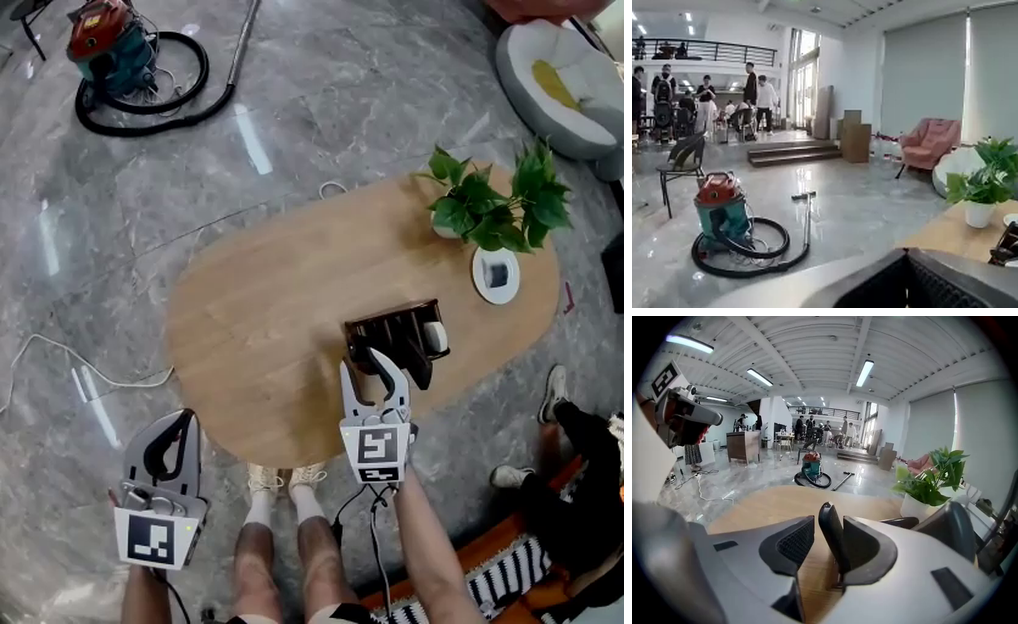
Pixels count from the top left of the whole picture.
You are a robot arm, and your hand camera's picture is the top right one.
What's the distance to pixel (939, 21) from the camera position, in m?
2.362 metres.
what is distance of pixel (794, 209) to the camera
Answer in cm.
181.7 centimetres.
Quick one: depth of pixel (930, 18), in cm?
247.2 centimetres.
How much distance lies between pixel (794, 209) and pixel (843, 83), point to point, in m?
3.283 metres.
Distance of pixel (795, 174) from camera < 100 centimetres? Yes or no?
No.
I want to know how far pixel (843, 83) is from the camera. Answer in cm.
429.8 centimetres.
